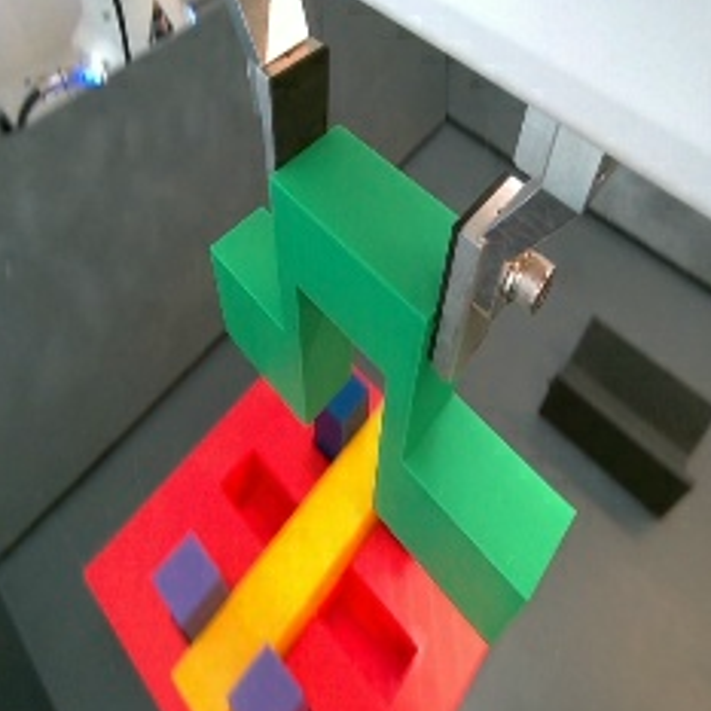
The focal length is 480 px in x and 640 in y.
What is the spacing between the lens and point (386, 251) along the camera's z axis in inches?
5.74

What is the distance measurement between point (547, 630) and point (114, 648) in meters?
0.333

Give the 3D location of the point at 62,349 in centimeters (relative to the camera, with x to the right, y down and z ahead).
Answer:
(-25.3, -0.4, 40.2)

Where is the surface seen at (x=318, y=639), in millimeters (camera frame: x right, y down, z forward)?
(-24, 141, 313)

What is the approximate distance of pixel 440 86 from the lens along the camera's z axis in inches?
25.76

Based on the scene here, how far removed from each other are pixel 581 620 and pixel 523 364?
0.185 m

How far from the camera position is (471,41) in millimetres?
73

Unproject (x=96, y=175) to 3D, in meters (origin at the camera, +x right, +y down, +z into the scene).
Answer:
(-0.229, -0.120, 0.413)

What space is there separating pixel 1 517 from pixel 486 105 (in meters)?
0.638

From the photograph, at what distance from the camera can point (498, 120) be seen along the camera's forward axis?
2.077ft

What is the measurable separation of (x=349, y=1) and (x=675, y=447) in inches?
19.46

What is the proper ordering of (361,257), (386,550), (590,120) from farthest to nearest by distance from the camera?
(386,550), (361,257), (590,120)

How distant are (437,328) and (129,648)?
11.15 inches

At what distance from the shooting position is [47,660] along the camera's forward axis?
34.9cm

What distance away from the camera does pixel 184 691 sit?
0.893 feet

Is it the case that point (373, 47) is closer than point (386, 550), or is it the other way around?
point (386, 550)

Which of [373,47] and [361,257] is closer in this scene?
[361,257]

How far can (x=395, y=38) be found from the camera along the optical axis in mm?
603

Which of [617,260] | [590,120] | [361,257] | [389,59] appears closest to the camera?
[590,120]

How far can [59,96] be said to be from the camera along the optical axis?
1.937 feet

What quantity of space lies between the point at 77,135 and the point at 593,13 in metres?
0.451

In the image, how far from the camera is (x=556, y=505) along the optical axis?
6.97 inches

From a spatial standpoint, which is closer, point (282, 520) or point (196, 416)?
point (282, 520)
